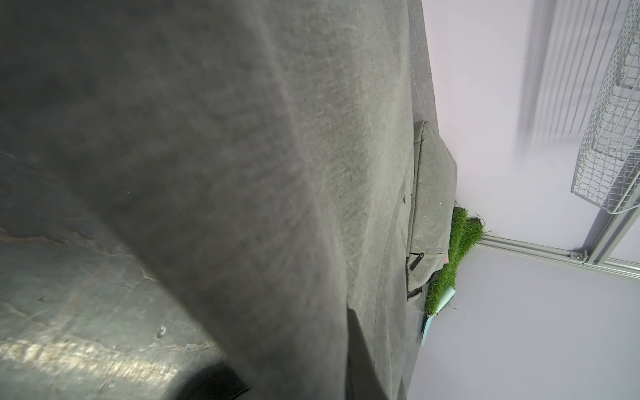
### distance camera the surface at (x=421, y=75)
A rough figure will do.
46 cm

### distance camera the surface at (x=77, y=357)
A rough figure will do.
12 cm

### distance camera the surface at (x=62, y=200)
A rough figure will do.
11 cm

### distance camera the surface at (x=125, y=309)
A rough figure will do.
13 cm

